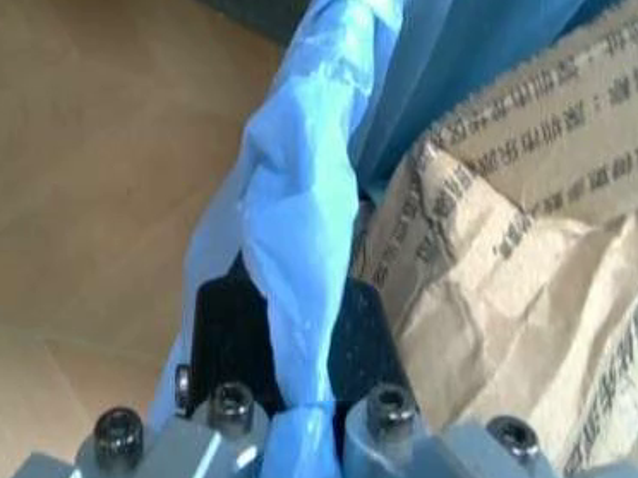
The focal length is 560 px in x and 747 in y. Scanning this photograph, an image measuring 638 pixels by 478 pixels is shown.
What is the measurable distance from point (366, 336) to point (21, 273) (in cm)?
80.2

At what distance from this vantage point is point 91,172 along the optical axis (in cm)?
88.0

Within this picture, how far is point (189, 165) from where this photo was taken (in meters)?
0.99

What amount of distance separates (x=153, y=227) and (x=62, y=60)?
26.8 cm

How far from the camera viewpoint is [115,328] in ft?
2.71

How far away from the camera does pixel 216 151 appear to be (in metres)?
1.03

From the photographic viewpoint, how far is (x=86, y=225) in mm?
850

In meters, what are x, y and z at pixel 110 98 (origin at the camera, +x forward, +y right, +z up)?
(0.941, -0.366, 0.186)

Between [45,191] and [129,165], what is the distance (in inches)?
5.83

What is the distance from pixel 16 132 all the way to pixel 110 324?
277mm

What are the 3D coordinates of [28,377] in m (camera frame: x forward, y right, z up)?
(0.735, -0.413, -0.148)

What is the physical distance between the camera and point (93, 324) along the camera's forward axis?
81.0cm

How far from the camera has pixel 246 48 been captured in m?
1.15

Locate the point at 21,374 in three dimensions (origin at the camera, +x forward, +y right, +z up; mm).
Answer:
(731, -422, -144)

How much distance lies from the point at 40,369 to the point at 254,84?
0.60 m

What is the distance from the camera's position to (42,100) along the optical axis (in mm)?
866

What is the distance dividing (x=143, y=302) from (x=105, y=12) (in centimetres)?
42.1

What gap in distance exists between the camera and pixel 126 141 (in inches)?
36.73
